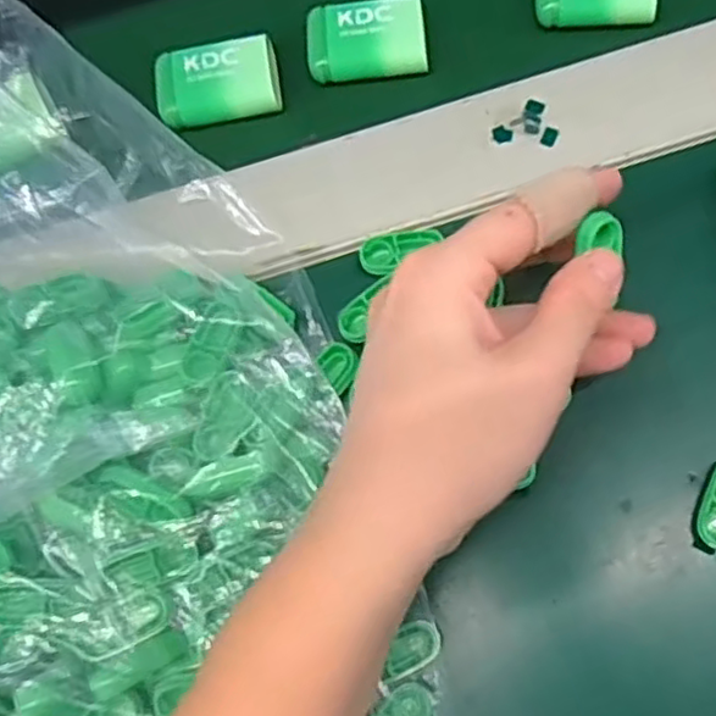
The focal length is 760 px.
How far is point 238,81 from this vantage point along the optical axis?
1.120 feet

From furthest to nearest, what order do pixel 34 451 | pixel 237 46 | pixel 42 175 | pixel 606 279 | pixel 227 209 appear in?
pixel 237 46, pixel 227 209, pixel 42 175, pixel 34 451, pixel 606 279

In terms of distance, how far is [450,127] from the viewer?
0.33 meters

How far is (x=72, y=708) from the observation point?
0.872 ft

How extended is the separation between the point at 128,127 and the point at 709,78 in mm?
236

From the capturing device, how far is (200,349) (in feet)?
0.97

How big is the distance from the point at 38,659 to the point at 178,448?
0.08 metres

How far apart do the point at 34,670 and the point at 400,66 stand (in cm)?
26.8

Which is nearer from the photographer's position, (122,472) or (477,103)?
(122,472)

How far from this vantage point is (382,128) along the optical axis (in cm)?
33.2

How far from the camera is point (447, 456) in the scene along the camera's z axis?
0.20m

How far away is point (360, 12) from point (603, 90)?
4.28 inches

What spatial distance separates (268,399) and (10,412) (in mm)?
76

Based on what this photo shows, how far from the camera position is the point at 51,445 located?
252 millimetres

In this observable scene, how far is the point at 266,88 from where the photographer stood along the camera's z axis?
0.34 meters

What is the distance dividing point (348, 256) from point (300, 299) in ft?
0.08

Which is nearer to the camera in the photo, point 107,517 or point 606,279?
point 606,279

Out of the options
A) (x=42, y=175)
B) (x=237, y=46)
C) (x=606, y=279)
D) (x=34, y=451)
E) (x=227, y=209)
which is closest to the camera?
(x=606, y=279)

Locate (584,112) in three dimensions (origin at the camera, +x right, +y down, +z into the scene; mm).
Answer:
(97, -103, 319)

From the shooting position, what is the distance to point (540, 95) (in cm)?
32.2

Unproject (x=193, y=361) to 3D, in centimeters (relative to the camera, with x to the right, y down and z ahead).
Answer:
(-5.8, 0.2, 29.5)

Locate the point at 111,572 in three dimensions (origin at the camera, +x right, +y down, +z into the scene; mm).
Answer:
(-80, 72, 267)

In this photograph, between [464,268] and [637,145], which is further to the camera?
[637,145]
